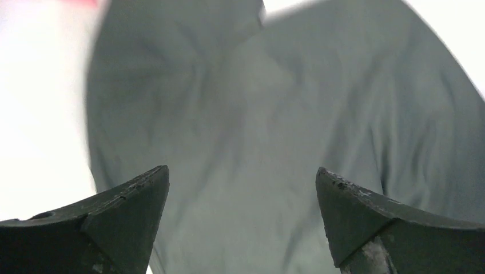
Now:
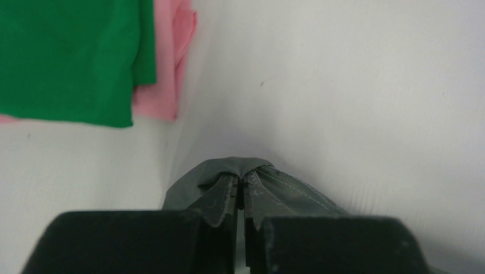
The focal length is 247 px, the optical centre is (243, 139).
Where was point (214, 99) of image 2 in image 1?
out of view
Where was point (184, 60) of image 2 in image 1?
out of view
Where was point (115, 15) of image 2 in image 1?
out of view
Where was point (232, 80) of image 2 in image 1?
out of view
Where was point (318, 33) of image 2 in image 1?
out of view
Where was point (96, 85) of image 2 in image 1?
out of view
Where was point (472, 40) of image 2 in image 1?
out of view
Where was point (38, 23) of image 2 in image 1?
out of view
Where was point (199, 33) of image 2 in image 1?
out of view
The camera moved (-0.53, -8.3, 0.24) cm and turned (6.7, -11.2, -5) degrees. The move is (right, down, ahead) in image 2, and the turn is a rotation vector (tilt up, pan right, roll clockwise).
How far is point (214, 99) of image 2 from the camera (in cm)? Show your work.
In image 1: out of view, so can't triangulate
Depth: about 25.2 cm
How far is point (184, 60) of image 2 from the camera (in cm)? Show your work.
In image 1: out of view, so can't triangulate
Depth: about 24.9 cm
